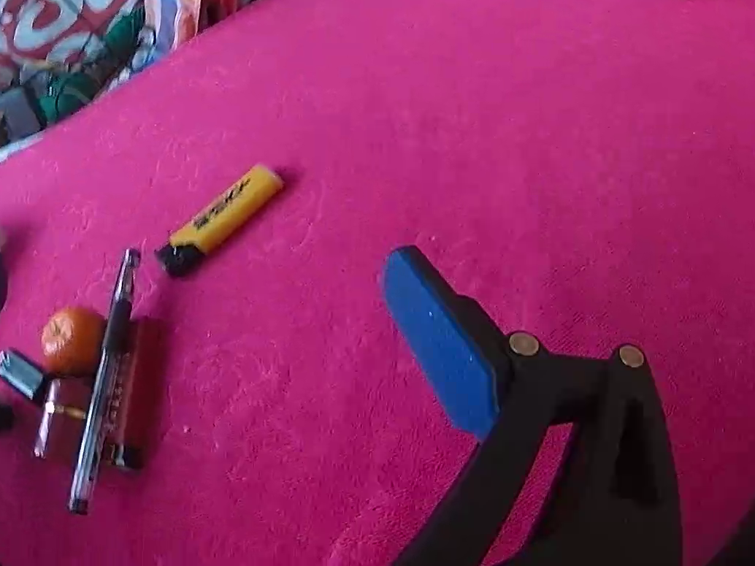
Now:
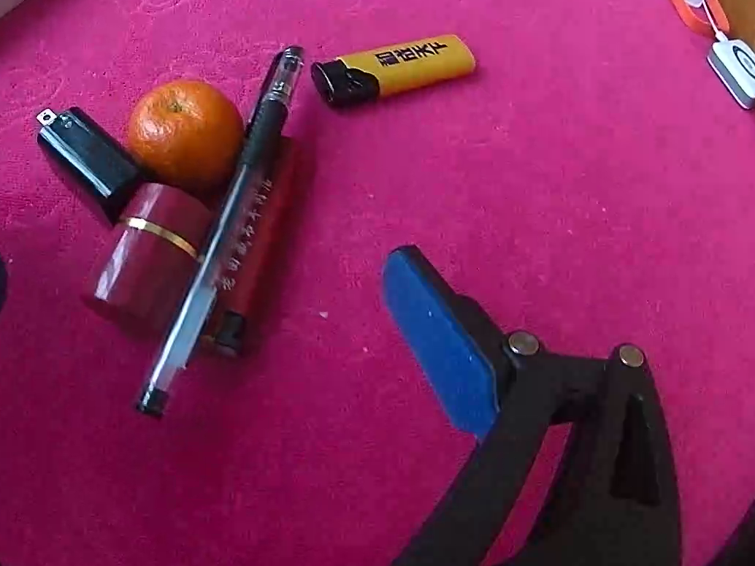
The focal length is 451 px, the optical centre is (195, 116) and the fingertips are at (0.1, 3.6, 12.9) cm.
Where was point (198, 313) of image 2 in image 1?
[90, 450]
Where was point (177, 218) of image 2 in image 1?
[72, 398]
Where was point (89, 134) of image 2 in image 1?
[20, 362]
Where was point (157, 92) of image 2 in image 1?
[48, 322]
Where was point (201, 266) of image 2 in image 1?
[86, 422]
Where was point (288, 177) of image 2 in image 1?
[140, 345]
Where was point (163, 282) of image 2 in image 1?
[75, 437]
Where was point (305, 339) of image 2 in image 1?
[178, 447]
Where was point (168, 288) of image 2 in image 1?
[74, 439]
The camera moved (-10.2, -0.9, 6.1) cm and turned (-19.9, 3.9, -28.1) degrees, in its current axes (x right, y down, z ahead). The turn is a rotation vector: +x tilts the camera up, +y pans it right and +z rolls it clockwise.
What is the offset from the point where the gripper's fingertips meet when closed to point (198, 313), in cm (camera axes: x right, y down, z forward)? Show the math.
In image 1: (90, 450)
Lens distortion: too large to triangulate
Depth ≈ 11.4 cm
Right of the camera ≈ 0.1 cm
Down from the camera ≈ 5.4 cm
From the fingertips = (right, down, depth) - fingertips = (0.1, 5.4, 11.4) - (0.1, 3.6, 12.9) = (0.0, 1.8, -1.5) cm
Between the fingers? maybe
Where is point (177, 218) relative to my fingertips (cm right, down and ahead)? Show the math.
In image 1: (72, 398)
Lens distortion: too large to triangulate
Depth ≈ 13.0 cm
Right of the camera = (x - centre x) × depth / focal length = (177 - 195) × 13.0 / 451 = -0.5 cm
Down from the camera = (y - centre y) × depth / focal length = (218 - 116) × 13.0 / 451 = 2.9 cm
From the fingertips = (right, down, depth) - fingertips = (-0.5, 2.9, 13.0) - (0.1, 3.6, 12.9) = (-0.6, -0.7, 0.1) cm
Between the fingers? yes
